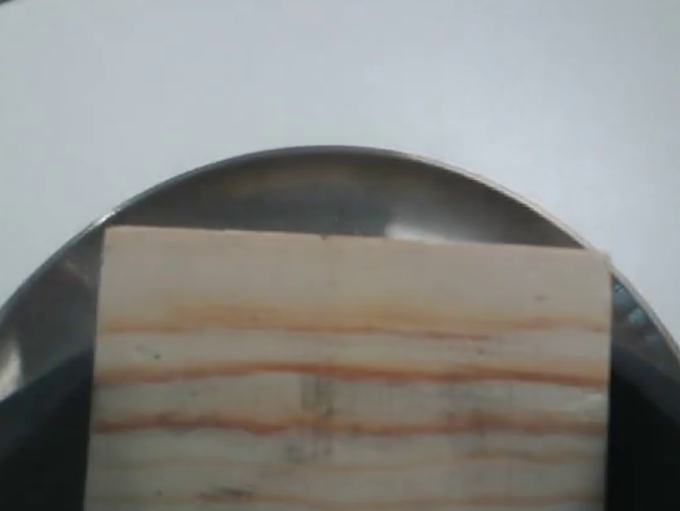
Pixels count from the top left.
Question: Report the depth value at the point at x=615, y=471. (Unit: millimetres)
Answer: around 92 millimetres

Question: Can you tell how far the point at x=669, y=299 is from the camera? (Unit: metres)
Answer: around 0.244 metres

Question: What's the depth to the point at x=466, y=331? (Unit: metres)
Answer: around 0.090 metres

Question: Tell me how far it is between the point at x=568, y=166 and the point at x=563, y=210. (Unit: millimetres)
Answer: around 24 millimetres

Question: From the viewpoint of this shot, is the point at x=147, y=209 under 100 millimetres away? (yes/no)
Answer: no

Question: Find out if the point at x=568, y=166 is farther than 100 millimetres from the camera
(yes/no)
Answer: yes

